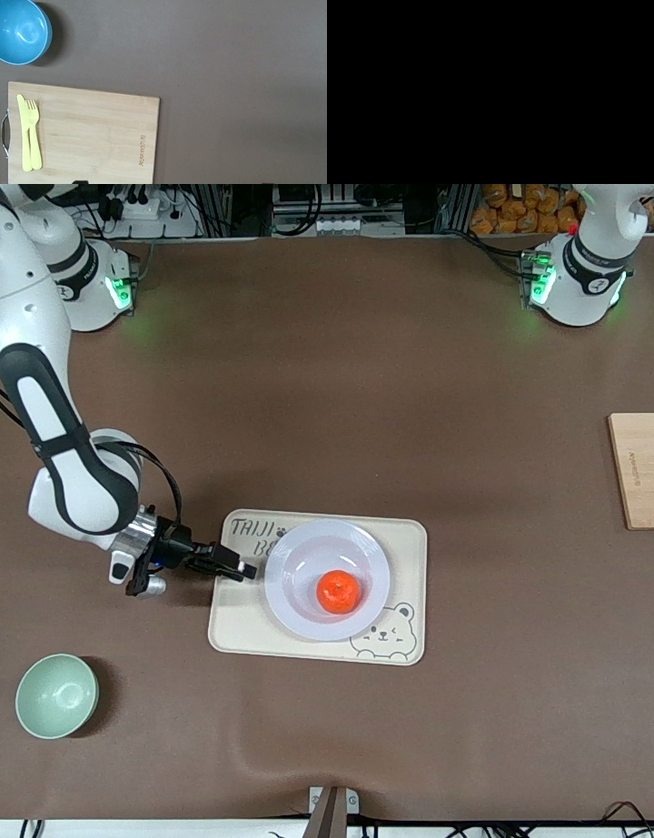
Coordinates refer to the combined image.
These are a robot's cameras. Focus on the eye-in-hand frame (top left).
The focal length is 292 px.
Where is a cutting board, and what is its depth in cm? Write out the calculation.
Pixel: (86, 139)
Opposite edges: (6, 134), (155, 150)
Span in pixels = √((155 - 6)² + (150 - 134)²) = 150 px
Actual span ≈ 34.3 cm
Distance = focal length · actual span / span in pixels = 292 · 34.3 / 150 = 66.8 cm
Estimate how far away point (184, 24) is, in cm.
59.9
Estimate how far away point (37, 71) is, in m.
0.628
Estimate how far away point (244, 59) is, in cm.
60.3
